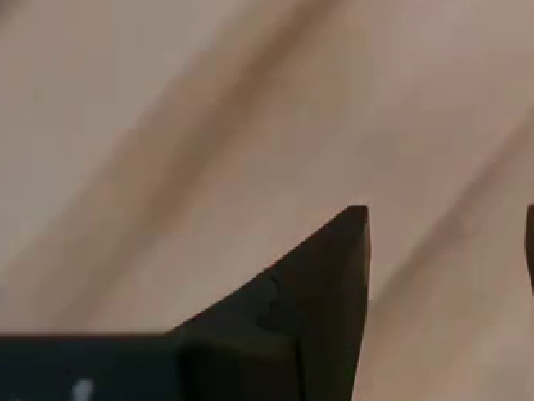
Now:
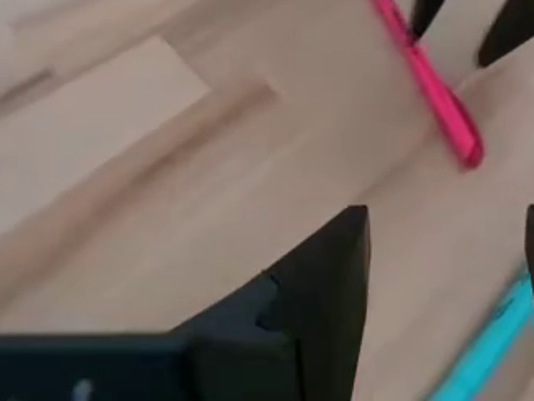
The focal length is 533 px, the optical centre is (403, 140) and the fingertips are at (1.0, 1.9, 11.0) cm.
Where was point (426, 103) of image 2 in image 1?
out of view
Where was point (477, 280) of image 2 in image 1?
out of view
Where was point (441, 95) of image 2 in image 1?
out of view
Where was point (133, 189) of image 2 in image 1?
[251, 83]
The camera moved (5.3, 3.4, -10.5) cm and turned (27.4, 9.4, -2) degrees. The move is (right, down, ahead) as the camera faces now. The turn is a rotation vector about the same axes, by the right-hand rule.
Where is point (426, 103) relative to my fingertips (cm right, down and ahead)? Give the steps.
Same point in image 1: out of view, so can't triangulate
Depth ≈ 32.0 cm
Right of the camera = (x − centre x) × depth / focal length = (426 − 403) × 32.0 / 533 = 1.4 cm
Down from the camera = (y − centre y) × depth / focal length = (103 − 140) × 32.0 / 533 = -2.2 cm
From the fingertips = (right, down, depth) − fingertips = (1.4, -2.2, 32.0) − (1.0, 1.9, 11.0) = (0.4, -4.1, 21.0) cm
Between the fingers? no
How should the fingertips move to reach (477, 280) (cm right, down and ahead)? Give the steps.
Same point in image 1: out of view, so can't triangulate
Depth ≈ 29.7 cm
Right of the camera = (x − centre x) × depth / focal length = (477 − 403) × 29.7 / 533 = 4.1 cm
Down from the camera = (y − centre y) × depth / focal length = (280 − 140) × 29.7 / 533 = 7.8 cm
From the fingertips = (right, down, depth) − fingertips = (4.1, 7.8, 29.7) − (1.0, 1.9, 11.0) = (3.1, 5.9, 18.7) cm
Between the fingers? no
